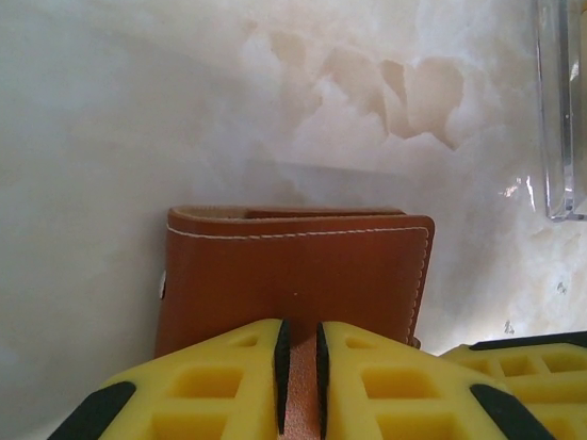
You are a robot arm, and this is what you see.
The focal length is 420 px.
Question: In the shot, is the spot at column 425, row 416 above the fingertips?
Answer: no

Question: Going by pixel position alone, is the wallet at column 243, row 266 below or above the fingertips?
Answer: above

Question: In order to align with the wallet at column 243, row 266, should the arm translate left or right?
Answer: left

